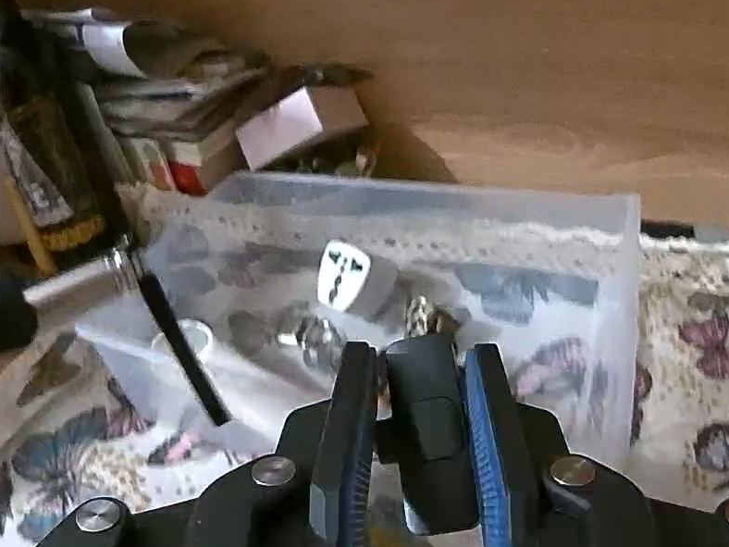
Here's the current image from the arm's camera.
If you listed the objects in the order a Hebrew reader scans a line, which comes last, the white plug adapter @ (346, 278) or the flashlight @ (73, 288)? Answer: the flashlight
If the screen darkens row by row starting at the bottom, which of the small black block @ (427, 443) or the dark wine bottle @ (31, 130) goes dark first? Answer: the small black block
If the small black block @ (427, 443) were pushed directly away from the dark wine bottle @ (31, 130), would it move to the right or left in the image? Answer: right
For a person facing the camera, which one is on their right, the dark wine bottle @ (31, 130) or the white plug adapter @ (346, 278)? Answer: the dark wine bottle
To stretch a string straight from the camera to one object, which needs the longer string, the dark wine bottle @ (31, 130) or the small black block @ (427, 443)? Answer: the dark wine bottle
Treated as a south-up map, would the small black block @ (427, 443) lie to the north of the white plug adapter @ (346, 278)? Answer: yes
